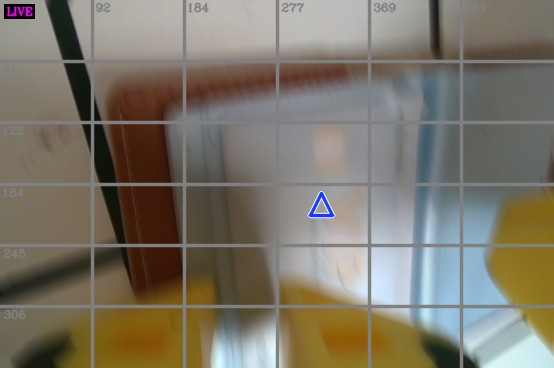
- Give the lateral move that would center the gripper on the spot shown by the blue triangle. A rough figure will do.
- 2 cm right
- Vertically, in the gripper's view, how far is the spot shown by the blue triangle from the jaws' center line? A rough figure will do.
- 2 cm up
